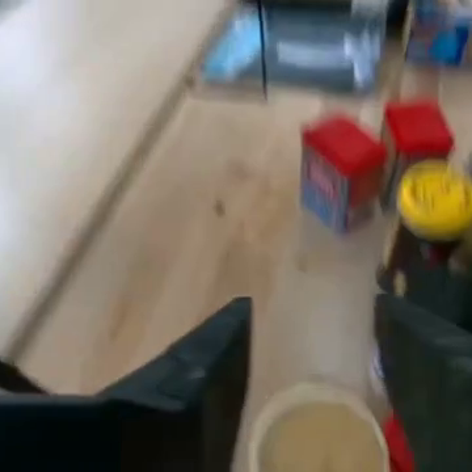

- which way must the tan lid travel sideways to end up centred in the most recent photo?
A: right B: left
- B
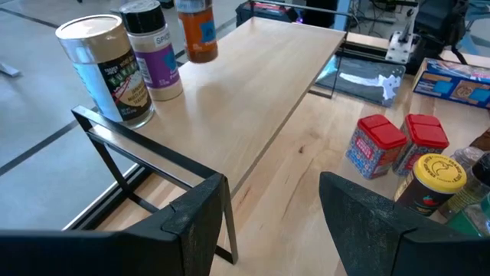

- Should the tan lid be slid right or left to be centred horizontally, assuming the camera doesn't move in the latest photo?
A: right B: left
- A
